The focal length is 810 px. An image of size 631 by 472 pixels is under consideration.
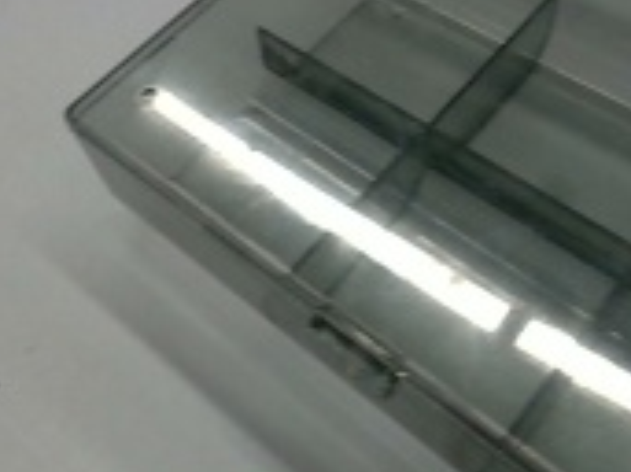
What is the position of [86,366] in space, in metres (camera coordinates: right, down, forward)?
(-0.060, 0.034, 0.209)

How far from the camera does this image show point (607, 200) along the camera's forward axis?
21.6 centimetres

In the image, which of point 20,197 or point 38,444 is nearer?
point 38,444

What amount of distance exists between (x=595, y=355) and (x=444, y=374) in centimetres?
3.7

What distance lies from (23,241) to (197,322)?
2.38 inches

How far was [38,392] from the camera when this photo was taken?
207mm

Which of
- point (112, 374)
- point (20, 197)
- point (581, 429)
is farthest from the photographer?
point (20, 197)

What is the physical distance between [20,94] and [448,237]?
5.79 inches

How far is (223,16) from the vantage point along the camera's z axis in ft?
0.800

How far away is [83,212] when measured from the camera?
23.3 cm

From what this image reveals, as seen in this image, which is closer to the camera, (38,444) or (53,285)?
(38,444)

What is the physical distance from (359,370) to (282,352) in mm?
22

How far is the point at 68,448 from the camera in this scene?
19.9 centimetres

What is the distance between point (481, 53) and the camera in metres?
0.246

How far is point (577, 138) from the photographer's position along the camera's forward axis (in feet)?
0.745

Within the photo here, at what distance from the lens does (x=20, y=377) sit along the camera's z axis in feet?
0.688

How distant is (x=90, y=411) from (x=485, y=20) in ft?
0.540

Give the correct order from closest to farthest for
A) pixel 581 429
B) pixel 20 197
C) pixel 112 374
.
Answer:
pixel 581 429
pixel 112 374
pixel 20 197

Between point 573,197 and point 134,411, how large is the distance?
0.128 m

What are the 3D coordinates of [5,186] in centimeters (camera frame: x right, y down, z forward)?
(-9.4, -1.5, 24.2)

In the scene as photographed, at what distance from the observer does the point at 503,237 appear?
0.213 meters

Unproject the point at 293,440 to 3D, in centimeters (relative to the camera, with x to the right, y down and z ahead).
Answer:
(-0.5, 4.9, 19.4)
